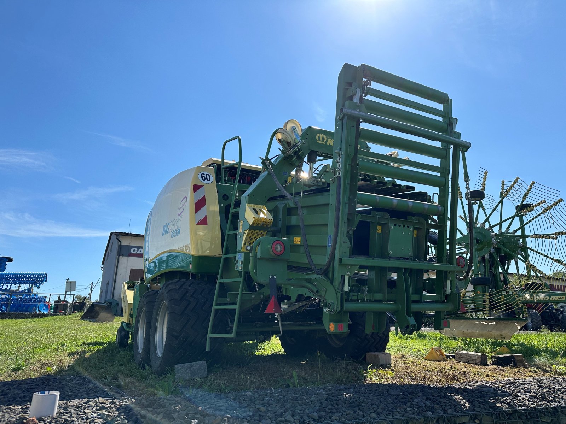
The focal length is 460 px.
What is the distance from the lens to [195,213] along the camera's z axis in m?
6.29

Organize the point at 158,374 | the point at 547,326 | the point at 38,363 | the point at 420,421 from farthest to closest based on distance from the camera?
the point at 547,326
the point at 38,363
the point at 158,374
the point at 420,421

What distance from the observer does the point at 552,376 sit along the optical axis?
6.09 metres

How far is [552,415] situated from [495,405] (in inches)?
19.9

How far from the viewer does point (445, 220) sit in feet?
18.1

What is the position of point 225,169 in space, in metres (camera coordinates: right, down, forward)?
(-0.89, -0.66, 7.18)

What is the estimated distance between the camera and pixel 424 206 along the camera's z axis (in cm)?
525

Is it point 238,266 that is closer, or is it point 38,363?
point 238,266

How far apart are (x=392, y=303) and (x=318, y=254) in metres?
0.95

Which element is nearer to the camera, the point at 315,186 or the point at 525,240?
the point at 315,186

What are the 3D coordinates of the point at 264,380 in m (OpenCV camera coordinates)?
(-0.23, 2.03, 5.57)

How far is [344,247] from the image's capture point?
182 inches

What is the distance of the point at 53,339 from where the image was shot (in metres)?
10.7

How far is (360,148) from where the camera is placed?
5.40m

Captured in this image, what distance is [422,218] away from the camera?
5.49m

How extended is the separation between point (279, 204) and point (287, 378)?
217 centimetres

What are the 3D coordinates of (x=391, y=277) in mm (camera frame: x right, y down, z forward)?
(1337, 812, 5715)

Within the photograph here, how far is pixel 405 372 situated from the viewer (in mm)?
6184

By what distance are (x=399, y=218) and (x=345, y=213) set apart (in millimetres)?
1038

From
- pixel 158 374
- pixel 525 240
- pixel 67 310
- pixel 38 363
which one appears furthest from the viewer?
pixel 67 310

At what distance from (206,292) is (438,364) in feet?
12.1

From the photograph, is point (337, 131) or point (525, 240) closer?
point (337, 131)

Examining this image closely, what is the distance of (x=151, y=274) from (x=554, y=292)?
1007 cm
